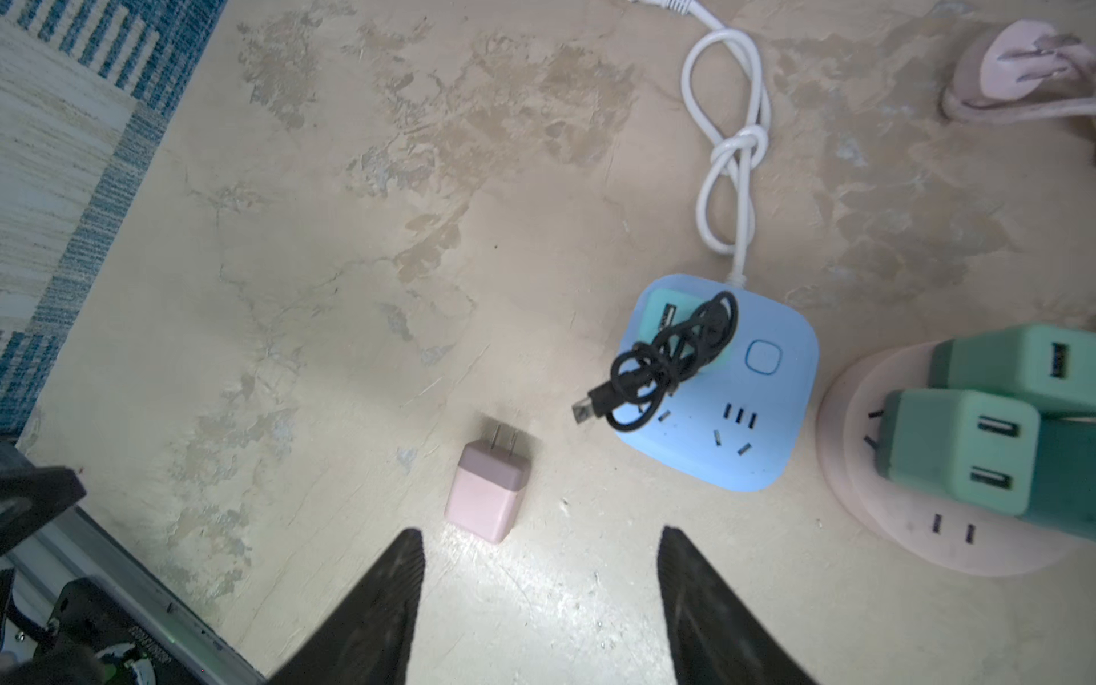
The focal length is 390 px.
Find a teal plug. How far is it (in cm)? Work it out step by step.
Pixel: (957, 438)
Endpoints: (947, 497), (969, 391)
Size in pixels = √((969 − 947)² + (497 − 391)²) = 108 px
Physical size ≈ 3.9 cm
Distance = focal length × physical size ÷ size in pixels = 390 × 3.9 ÷ 108 = 14.1 cm
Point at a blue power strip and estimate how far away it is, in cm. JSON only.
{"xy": [721, 431], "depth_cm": 20.3}
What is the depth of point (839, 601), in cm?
20.7
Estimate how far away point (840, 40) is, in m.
0.247
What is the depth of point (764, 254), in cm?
23.9
